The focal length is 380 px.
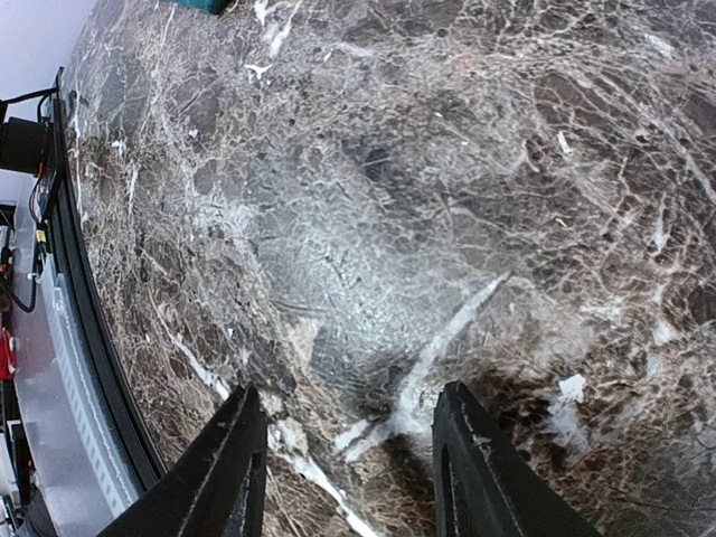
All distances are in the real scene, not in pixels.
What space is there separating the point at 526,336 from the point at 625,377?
26 mm

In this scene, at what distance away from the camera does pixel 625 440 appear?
0.066 metres

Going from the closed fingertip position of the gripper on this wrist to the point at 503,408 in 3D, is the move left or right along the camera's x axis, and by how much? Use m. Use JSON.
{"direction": "right", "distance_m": 0.037}

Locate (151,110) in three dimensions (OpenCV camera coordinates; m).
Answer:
(-0.116, -0.095, 0.194)

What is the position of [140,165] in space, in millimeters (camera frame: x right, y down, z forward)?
(-120, -61, 195)

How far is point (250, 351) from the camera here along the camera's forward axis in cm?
13.3

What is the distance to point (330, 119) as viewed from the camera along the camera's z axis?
0.118 m

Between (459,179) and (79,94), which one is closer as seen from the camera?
(459,179)

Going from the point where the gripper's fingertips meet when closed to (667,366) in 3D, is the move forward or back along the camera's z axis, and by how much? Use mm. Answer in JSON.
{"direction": "back", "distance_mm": 18}

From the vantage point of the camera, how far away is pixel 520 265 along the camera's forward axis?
84 millimetres

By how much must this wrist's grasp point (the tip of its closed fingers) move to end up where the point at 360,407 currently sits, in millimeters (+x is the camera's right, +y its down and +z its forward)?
(3, 10, 26)

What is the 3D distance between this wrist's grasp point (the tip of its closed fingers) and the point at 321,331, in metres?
0.038

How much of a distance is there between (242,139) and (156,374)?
0.122 metres

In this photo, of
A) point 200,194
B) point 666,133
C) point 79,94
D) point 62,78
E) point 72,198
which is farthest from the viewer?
point 62,78

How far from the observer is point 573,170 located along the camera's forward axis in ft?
0.253

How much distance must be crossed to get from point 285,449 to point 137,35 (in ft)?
1.007

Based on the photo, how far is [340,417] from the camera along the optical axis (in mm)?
110

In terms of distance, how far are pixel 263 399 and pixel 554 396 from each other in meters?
0.095

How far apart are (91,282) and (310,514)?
0.219 metres

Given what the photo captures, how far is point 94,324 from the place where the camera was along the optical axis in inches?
8.92

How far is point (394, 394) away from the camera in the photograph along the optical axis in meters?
0.101

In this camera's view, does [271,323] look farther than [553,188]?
Yes

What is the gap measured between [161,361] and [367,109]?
14.7cm

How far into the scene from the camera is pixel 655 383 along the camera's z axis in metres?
0.064

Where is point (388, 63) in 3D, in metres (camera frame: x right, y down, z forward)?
(0.013, -0.064, 0.106)

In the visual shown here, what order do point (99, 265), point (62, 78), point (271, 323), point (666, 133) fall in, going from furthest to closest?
1. point (62, 78)
2. point (99, 265)
3. point (271, 323)
4. point (666, 133)

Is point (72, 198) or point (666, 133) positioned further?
point (72, 198)
